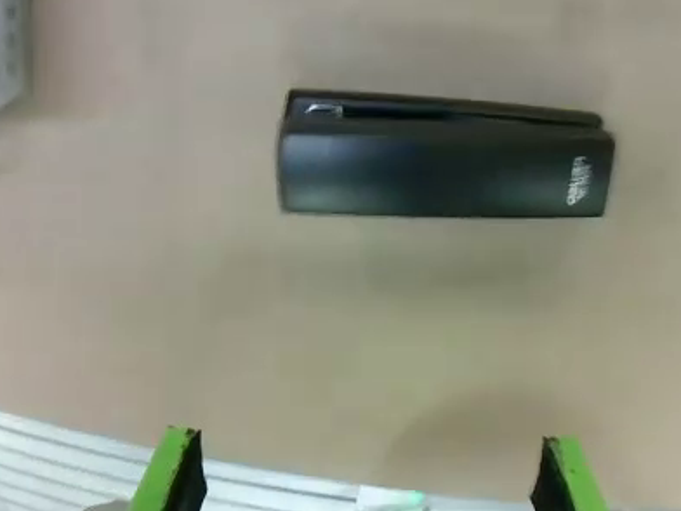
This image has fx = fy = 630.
The distance between the lens and the point at (32, 482) is five hundred seventy-three millimetres.
Relative to the camera, the point at (268, 317) sits at a depth of two hundred seventy-seven millimetres.
Measured point to point, the point at (32, 482) and the stapler at (445, 153) are five hundred eighty-eight millimetres apart.
Relative to the camera, the stapler at (445, 153) sits at a depth of one hundred eighty-nine millimetres.
Along the camera's viewing axis, the point at (146, 437) is three hundred twenty-two millimetres out.
As the crow flies, the point at (370, 258) to the point at (266, 216) is forty-six millimetres.
The distance of the point at (598, 445) from the point at (268, 317) is about one hundred seventy-four millimetres.
The range from the camera to the point at (337, 252) is two hundred fifty-eight millimetres.
